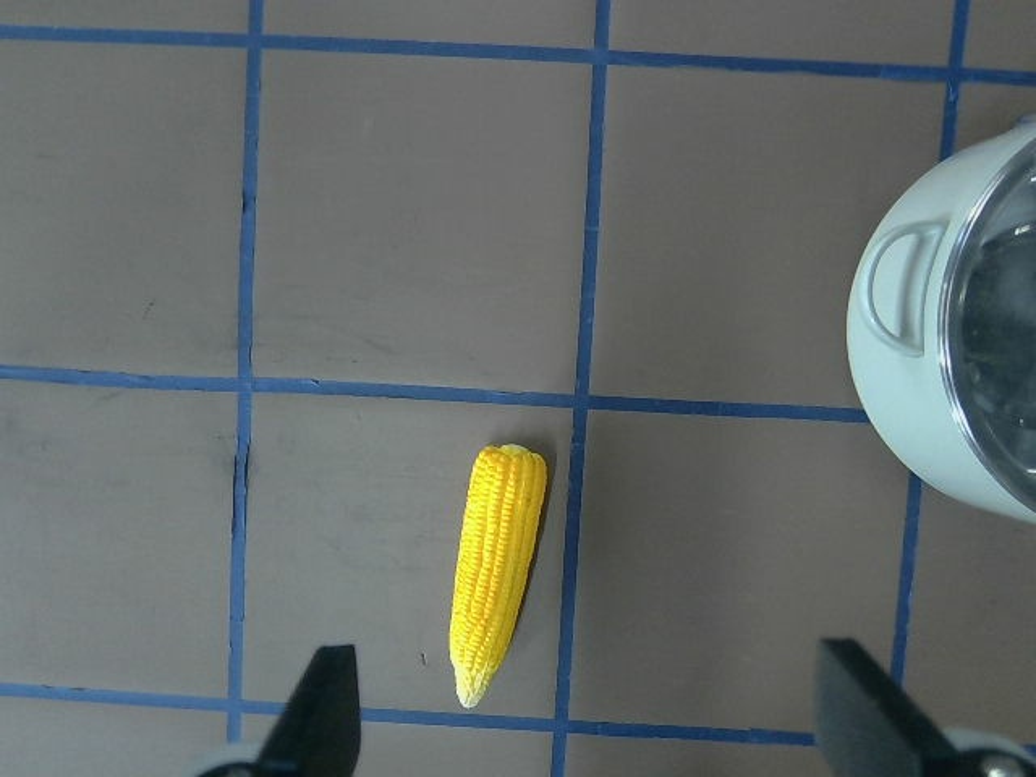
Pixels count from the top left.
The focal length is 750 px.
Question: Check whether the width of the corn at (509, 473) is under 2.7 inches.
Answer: Yes

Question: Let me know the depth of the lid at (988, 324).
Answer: 19.2 inches

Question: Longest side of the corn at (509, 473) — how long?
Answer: 7.2 inches

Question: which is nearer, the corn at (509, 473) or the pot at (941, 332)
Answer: The pot

